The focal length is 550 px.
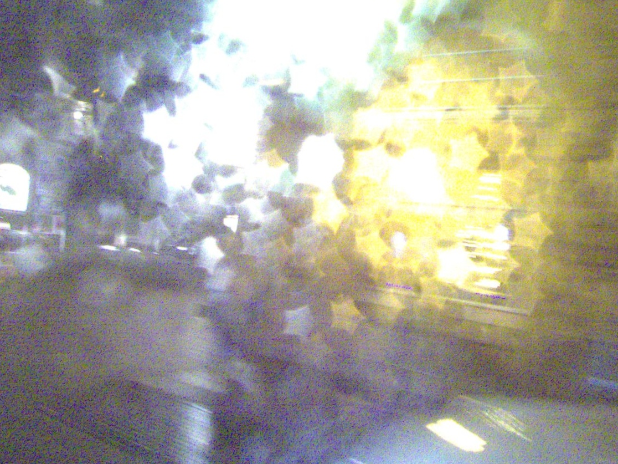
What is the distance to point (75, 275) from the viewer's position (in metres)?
12.2

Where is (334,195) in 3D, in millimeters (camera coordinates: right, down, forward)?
(276, -370, 5935)

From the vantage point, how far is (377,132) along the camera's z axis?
617cm

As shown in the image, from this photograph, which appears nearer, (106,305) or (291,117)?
(291,117)

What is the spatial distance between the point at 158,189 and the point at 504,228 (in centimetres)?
2951

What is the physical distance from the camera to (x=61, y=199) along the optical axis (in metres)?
25.5

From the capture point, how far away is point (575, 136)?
476cm

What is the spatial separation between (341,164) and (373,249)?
1018 millimetres

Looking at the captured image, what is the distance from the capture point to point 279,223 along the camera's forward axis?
5.32 meters

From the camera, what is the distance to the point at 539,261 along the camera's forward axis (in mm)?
4837

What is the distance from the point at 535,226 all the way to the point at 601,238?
1.77ft

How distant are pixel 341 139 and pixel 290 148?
2.19ft

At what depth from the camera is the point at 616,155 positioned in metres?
4.56

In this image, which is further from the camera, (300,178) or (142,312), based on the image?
(142,312)

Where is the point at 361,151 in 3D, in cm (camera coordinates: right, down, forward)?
(57, -84, 601)

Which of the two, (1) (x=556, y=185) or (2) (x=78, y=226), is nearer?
(1) (x=556, y=185)

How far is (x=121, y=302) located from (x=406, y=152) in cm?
518

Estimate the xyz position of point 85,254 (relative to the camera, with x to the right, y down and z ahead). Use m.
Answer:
(-8.48, 0.84, 20.52)

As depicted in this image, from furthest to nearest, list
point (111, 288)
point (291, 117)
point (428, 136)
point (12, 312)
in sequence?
1. point (111, 288)
2. point (12, 312)
3. point (291, 117)
4. point (428, 136)

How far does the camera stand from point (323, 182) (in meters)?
5.97

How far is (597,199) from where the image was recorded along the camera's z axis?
4638mm

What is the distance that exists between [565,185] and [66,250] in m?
19.4

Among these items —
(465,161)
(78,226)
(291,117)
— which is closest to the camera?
(291,117)
